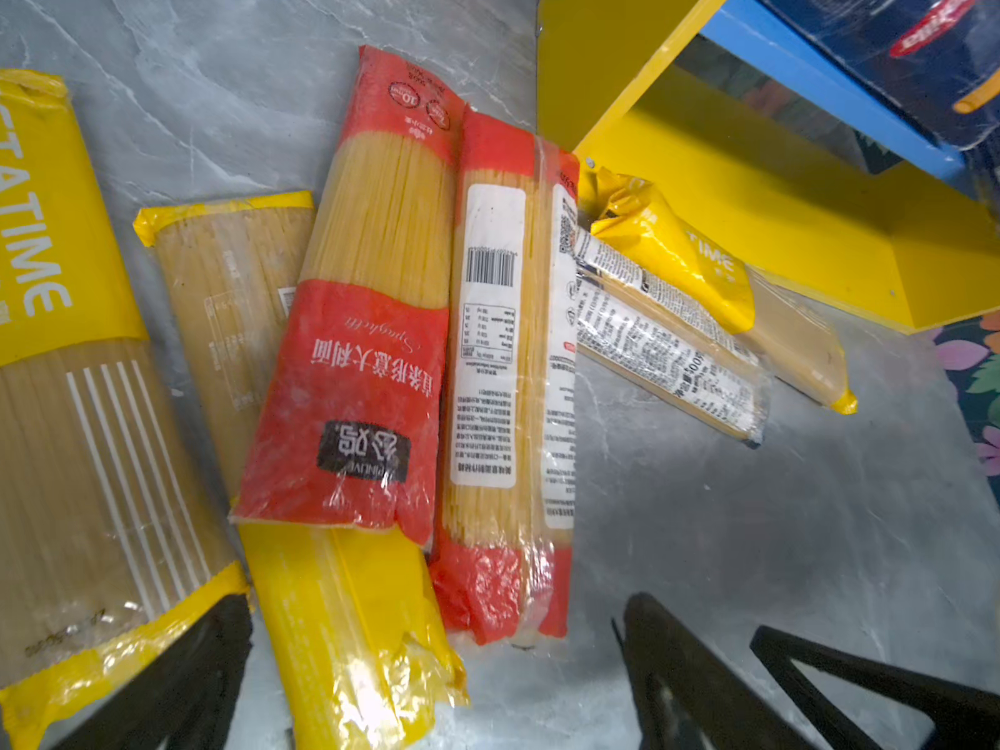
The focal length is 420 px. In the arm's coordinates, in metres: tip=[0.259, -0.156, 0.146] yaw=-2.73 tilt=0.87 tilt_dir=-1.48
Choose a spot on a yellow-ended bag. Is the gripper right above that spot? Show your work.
Yellow-ended bag: at (359, 636)
Where the gripper would land: (353, 581)
Offset right in the image ≈ 0.004 m
Offset up in the image ≈ -0.020 m
Image right, in the arm's axes = (cos(yaw), sin(yaw)) = (cos(-2.73), sin(-2.73)) = (-0.916, -0.400)
Image up, in the arm's axes = (-sin(yaw), cos(yaw)) = (0.400, -0.916)
Move = offset right × image right + offset up × image up = 0.004 × (-0.916, -0.400) + (-0.020) × (0.400, -0.916) = (-0.012, 0.017) m
New position = tip + move = (0.259, -0.156) + (-0.012, 0.017) = (0.247, -0.139) m
Length of the move = √((-0.012)² + 0.017²) = 0.021 m
Lined up (within 0.02 m)? 0.021 ≥ 0.02, so no
